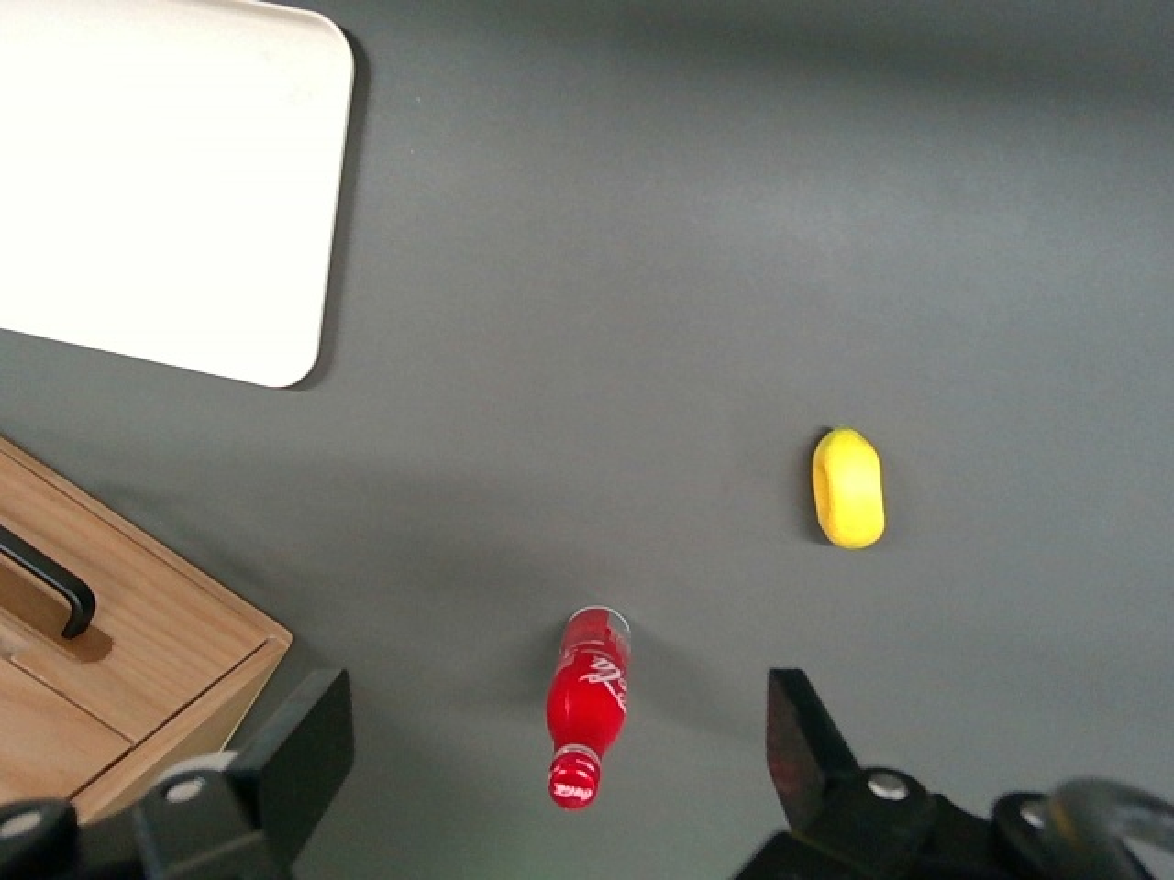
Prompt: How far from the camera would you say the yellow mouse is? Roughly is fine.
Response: around 48 cm

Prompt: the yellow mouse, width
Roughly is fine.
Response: around 4 cm

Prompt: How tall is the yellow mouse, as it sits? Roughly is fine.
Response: around 5 cm

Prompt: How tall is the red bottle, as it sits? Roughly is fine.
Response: around 19 cm

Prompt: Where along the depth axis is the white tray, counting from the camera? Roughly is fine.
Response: around 51 cm

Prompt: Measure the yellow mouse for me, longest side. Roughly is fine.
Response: around 8 cm

